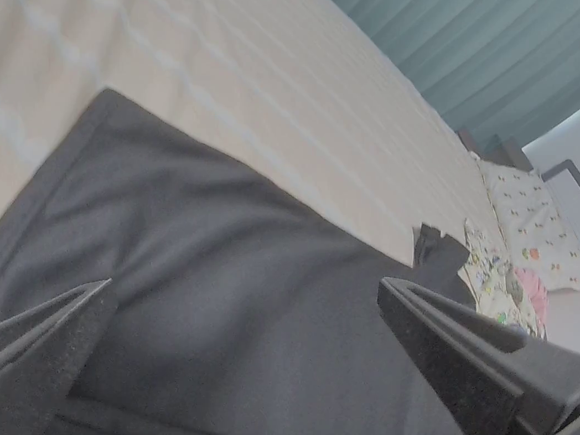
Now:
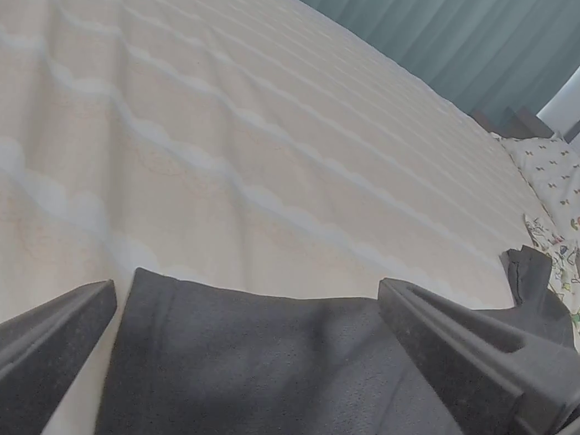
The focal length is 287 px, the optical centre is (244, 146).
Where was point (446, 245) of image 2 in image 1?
[351, 188]
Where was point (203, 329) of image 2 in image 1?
[132, 125]
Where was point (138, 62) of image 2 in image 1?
out of view
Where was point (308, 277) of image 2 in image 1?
[213, 143]
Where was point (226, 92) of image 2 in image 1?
[202, 29]
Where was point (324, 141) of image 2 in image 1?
[268, 82]
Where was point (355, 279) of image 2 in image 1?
[249, 161]
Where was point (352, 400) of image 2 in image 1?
[211, 211]
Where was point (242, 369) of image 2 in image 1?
[146, 153]
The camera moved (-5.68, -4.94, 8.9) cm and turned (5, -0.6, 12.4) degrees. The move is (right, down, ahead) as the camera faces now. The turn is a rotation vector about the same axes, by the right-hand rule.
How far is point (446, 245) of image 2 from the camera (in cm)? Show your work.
In image 1: (351, 188)
Lens distortion: too large to triangulate
Depth by eye: about 24.4 cm
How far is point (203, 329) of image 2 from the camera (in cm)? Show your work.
In image 1: (132, 125)
Lens distortion: too large to triangulate
Depth by eye: about 9.5 cm
